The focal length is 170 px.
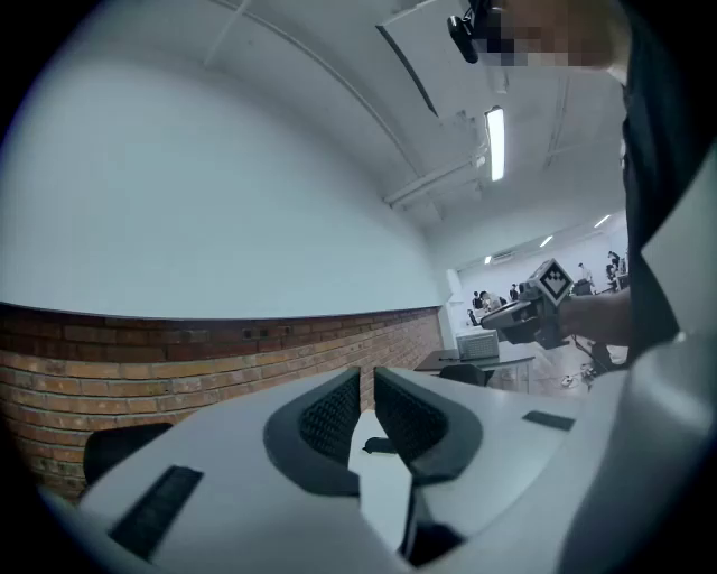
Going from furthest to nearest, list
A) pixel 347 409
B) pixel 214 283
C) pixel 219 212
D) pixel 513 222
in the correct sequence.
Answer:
pixel 513 222 → pixel 219 212 → pixel 214 283 → pixel 347 409

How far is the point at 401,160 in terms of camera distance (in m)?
1.801

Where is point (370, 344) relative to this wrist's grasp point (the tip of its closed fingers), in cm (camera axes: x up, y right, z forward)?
(-39.6, 6.4, 116.7)

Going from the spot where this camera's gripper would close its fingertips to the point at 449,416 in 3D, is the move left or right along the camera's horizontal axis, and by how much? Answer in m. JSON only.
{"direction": "right", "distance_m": 0.026}

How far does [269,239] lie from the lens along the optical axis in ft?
2.216

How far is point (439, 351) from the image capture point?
87.20 inches

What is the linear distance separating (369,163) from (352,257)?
4.860ft

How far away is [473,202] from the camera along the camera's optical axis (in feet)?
9.302

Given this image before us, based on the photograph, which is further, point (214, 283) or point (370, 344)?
point (370, 344)

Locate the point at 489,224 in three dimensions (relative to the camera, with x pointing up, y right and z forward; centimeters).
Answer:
(119.3, 244.1, 267.5)

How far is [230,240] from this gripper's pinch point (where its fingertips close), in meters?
0.698

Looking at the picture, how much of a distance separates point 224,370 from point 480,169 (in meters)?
3.332

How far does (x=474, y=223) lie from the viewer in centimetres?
283.8

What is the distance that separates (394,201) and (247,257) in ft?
6.604

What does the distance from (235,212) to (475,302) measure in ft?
20.194

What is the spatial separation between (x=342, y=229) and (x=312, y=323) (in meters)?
0.655

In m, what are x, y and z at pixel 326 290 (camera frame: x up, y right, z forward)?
(-0.020, -0.181, 0.875)

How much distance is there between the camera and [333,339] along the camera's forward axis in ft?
3.313

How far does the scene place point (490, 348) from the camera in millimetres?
1443

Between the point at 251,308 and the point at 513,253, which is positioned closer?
the point at 251,308

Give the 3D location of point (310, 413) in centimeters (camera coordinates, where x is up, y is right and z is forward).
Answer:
(-5.9, -2.3, 6.6)

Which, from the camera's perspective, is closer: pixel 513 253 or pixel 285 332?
pixel 285 332

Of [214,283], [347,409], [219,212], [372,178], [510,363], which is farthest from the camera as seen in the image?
[372,178]

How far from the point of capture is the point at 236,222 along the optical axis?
1.856 ft

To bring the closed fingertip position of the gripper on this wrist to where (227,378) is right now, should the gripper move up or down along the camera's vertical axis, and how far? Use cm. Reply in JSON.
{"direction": "down", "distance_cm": 30.7}

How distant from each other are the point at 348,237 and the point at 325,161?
2.277ft

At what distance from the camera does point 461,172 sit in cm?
161.1
